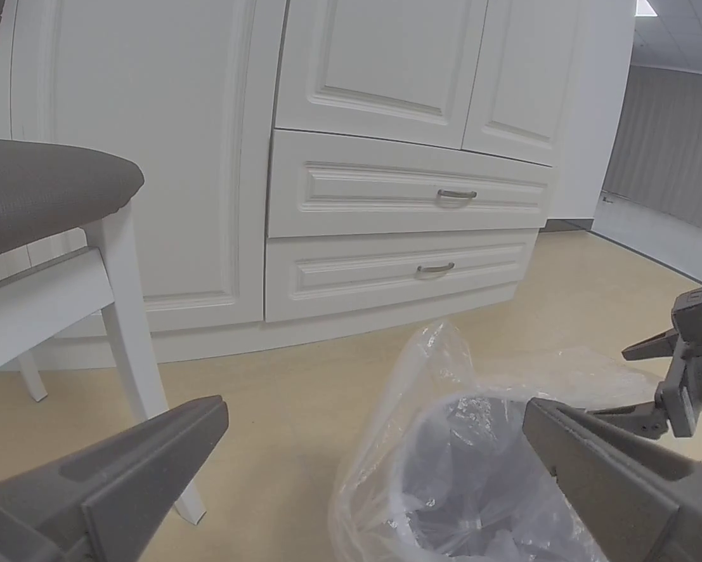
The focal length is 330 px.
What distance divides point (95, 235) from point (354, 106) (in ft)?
1.483

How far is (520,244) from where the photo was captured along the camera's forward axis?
87.7cm

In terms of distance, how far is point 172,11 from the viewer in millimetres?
328

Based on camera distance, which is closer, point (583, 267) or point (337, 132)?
point (337, 132)

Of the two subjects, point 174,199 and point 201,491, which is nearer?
point 201,491

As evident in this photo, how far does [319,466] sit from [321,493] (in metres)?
0.046

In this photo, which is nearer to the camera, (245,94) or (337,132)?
(245,94)

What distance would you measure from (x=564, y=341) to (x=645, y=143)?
6.113m

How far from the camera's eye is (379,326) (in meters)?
0.795

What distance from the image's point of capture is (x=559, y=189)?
5.730 ft

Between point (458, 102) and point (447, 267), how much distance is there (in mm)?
374

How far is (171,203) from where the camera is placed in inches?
18.29

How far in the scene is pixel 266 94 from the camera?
0.441 metres

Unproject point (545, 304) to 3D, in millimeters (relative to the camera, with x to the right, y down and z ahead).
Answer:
(656, 93, 1013)

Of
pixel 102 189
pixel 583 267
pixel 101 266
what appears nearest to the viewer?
pixel 102 189

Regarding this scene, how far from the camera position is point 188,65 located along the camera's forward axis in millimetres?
376

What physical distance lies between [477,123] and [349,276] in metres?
0.428

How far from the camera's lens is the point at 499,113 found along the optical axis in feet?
2.084

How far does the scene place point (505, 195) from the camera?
744mm

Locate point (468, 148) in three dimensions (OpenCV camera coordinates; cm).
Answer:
(25.3, -28.2, 64.3)

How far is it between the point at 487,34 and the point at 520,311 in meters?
0.782

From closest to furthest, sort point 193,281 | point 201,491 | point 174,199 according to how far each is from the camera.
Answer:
point 201,491 < point 174,199 < point 193,281

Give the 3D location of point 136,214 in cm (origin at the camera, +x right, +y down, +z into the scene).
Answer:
(-33.1, -9.4, 45.0)
